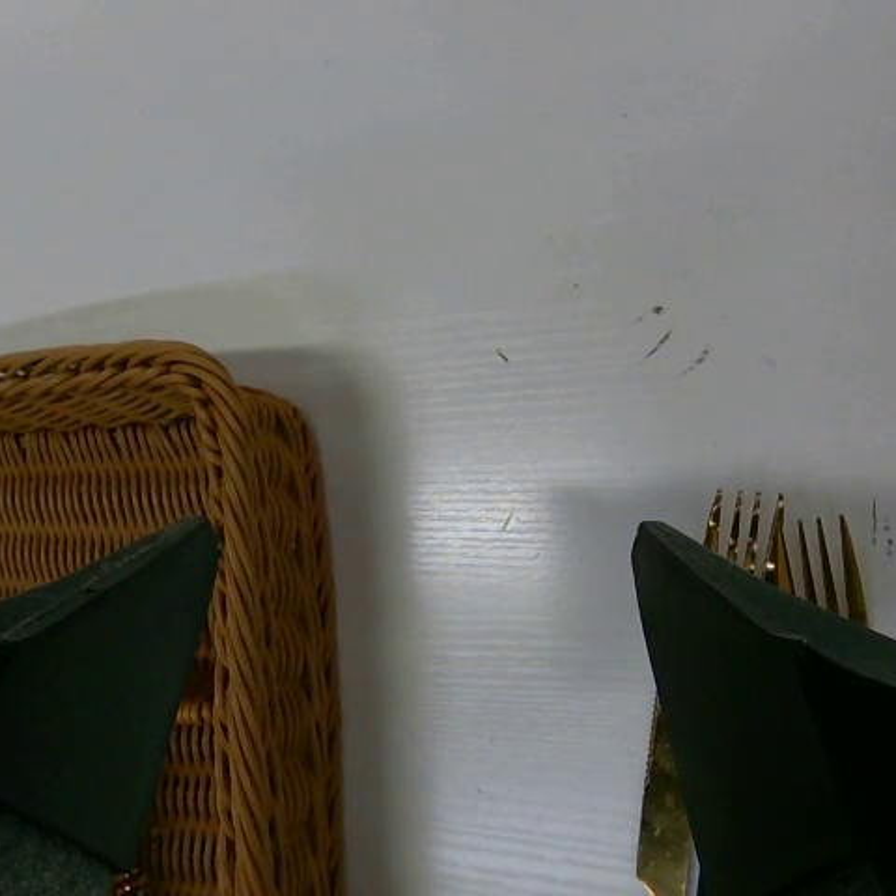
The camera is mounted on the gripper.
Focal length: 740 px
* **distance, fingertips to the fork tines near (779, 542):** 13cm
